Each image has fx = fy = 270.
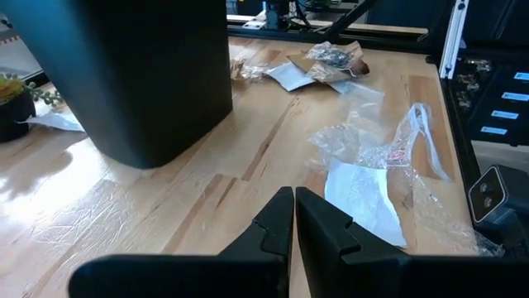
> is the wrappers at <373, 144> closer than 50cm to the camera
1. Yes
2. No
1. Yes
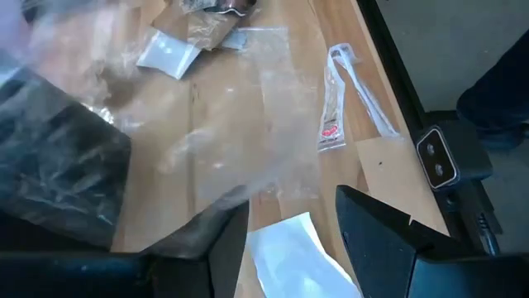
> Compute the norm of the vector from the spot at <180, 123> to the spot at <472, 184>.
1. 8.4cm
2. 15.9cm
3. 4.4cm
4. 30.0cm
4. 30.0cm
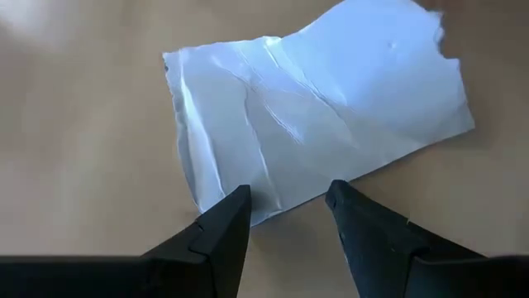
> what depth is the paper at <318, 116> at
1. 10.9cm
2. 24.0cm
1. 10.9cm
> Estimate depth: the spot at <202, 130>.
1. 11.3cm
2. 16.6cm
1. 11.3cm
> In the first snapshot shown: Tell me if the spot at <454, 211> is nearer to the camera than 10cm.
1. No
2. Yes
1. No
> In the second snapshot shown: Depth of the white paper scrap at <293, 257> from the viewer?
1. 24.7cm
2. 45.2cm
1. 24.7cm
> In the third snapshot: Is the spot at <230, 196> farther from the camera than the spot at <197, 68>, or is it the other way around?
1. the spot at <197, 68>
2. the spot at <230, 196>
1. the spot at <197, 68>
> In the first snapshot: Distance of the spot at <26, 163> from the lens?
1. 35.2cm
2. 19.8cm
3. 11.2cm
1. 35.2cm
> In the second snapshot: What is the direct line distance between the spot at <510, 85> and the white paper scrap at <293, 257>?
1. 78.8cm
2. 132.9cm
1. 78.8cm
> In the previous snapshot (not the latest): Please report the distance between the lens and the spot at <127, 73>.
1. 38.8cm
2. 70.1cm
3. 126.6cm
1. 38.8cm
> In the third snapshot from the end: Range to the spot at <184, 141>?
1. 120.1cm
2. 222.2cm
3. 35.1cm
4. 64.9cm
3. 35.1cm
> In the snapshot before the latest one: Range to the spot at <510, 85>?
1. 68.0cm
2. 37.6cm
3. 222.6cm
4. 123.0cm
1. 68.0cm
